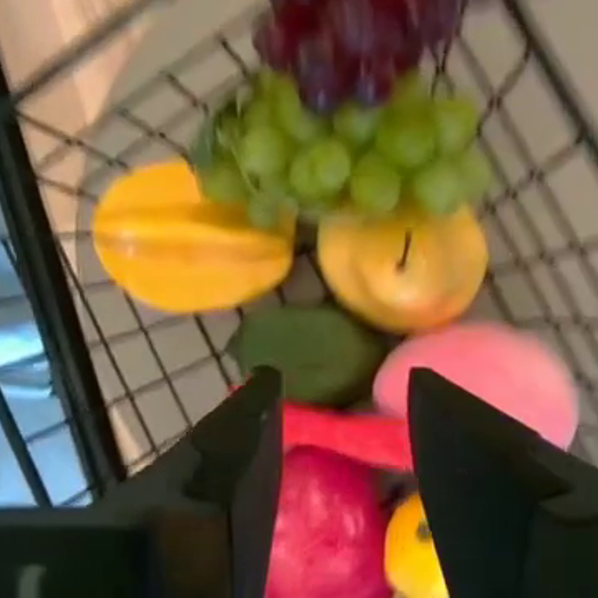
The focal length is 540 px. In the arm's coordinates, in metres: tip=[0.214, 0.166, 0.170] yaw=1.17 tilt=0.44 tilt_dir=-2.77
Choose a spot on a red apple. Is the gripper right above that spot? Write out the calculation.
Red apple: at (324, 524)
Spot straight below the gripper: (409, 330)
Offset right in the picture ≈ -0.029 m
Offset up in the picture ≈ -0.074 m
Picture right, in the arm's axes = (cos(yaw), sin(yaw)) = (cos(1.17), sin(1.17)) = (0.390, 0.921)
Picture up, in the arm's axes = (-sin(yaw), cos(yaw)) = (-0.921, 0.390)
Move = offset right * picture right + offset up * picture up = -0.029 * (0.390, 0.921) + (-0.074) * (-0.921, 0.390) = (0.057, -0.056) m
New position = tip + move = (0.214, 0.166) + (0.057, -0.056) = (0.271, 0.110) m
Length of the move = sqrt(0.057^2 + (-0.056)^2) = 0.080 m
Lined up (within 0.02 m)? 0.080 >= 0.02, so no
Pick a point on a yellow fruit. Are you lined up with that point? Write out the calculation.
Yellow fruit: at (183, 249)
Spot straight below the gripper: (409, 330)
Offset right in the picture ≈ -0.097 m
Offset up in the picture ≈ 0.033 m
Picture right, in the arm's axes = (cos(yaw), sin(yaw)) = (cos(1.17), sin(1.17)) = (0.390, 0.921)
Picture up, in the arm's axes = (-sin(yaw), cos(yaw)) = (-0.921, 0.390)
Move = offset right * picture right + offset up * picture up = -0.097 * (0.390, 0.921) + 0.033 * (-0.921, 0.390) = (-0.068, -0.076) m
New position = tip + move = (0.214, 0.166) + (-0.068, -0.076) = (0.146, 0.090) m
Length of the move = sqrt((-0.068)^2 + (-0.076)^2) = 0.102 m
Lined up (within 0.02 m)? 0.102 >= 0.02, so no
